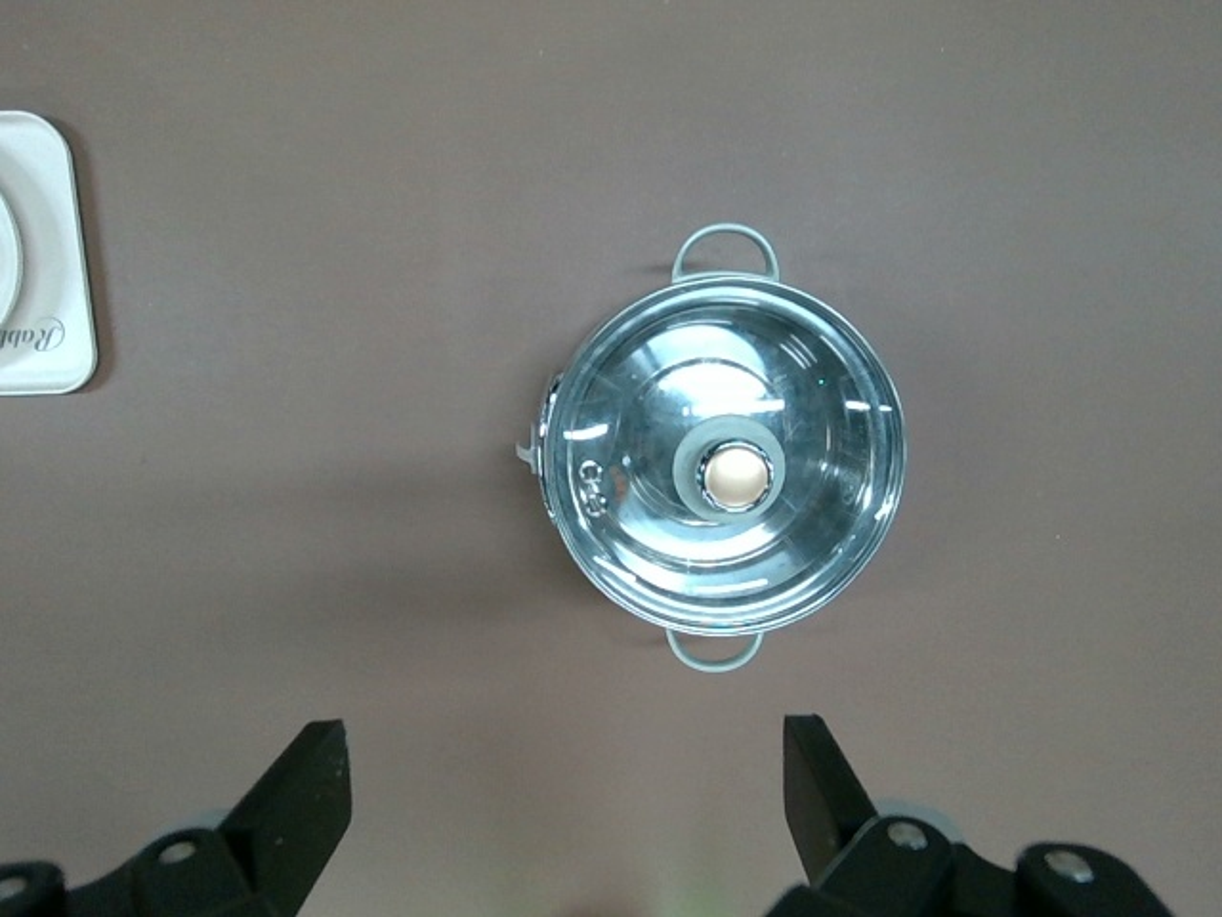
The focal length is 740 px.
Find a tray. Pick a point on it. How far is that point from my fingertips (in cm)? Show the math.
Where the fingertips would meet: pixel (567, 730), depth ≈ 16.4 cm
Tray: pixel (44, 258), depth ≈ 59.5 cm
Forward = object depth − fingertip depth = 59.5 − 16.4 = 43.1 cm
Right of the fingertips ≈ -45.3 cm
Down from the fingertips ≈ -22.4 cm
Distance = √(forward² + right² + down²) = √(43.1² + (-45.3)² + (-22.4)²) = 66.4 cm
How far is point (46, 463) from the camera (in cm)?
62.4
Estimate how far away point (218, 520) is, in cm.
63.1
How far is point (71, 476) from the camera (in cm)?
62.5
